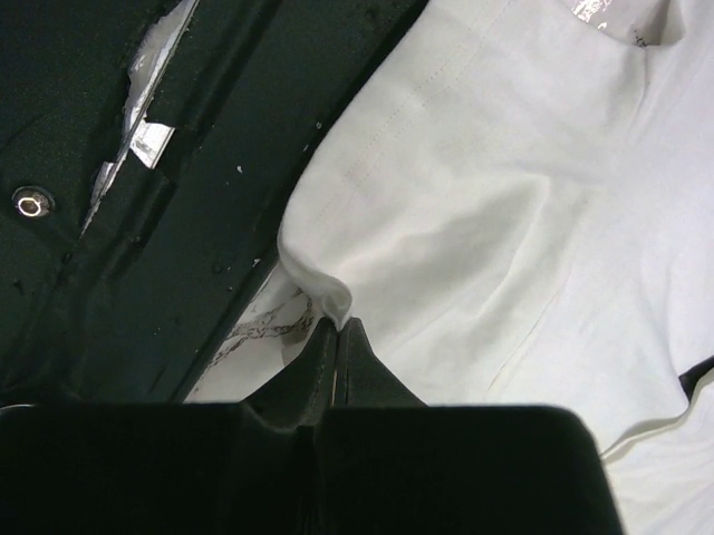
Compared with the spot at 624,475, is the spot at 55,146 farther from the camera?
no
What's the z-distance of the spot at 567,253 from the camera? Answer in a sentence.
Along the camera's viewing axis, the spot at 567,253 is 19.7 cm out.
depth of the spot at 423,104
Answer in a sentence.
Measured from the camera, the spot at 423,104 is 15.6 cm away.
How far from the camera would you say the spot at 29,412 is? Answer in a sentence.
The spot at 29,412 is at a depth of 3.4 cm.
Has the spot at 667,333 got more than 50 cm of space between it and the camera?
no
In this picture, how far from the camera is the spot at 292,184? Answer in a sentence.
From the viewpoint of this photo, the spot at 292,184 is 15.9 cm away.
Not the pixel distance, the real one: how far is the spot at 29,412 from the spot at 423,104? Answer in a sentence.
The segment joining the spot at 29,412 and the spot at 423,104 has a length of 14.8 cm.
